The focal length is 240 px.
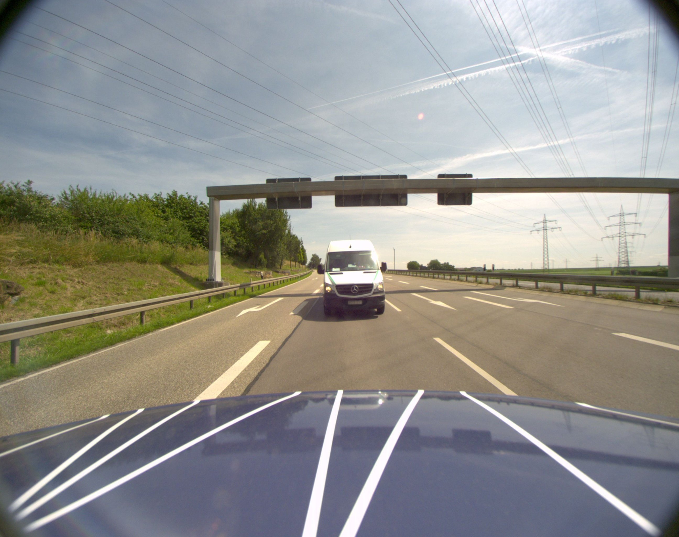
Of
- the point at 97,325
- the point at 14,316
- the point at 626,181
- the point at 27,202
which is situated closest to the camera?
the point at 97,325

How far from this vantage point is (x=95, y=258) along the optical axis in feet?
32.8

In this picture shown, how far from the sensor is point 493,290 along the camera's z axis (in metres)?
13.7

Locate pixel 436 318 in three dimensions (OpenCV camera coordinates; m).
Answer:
(2.97, 1.45, 7.39)

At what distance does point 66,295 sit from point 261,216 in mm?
18989

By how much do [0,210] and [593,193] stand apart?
29129 millimetres

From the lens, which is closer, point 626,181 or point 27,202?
point 27,202

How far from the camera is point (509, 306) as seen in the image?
8.77 m

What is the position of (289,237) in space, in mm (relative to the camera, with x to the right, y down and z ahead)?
(-7782, -5159, 36486)

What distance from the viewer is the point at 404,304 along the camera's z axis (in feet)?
33.2

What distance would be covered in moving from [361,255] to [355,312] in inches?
92.7

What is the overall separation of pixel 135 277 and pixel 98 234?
146 inches

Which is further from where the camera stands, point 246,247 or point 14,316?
point 246,247

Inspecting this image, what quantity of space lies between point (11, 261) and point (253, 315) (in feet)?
25.1

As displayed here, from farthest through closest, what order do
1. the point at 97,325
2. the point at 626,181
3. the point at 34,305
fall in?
1. the point at 626,181
2. the point at 34,305
3. the point at 97,325

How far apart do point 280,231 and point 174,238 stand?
36.5 feet

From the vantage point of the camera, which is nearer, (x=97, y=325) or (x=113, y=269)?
(x=97, y=325)

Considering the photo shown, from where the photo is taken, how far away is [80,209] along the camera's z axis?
13484 millimetres

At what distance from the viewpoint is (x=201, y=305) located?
11.7 m

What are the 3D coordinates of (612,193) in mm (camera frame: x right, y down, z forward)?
(16618, -4767, 14587)

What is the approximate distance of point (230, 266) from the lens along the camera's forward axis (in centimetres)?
2246

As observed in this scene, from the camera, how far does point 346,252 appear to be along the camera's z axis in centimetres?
851

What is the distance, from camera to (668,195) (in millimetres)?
14665
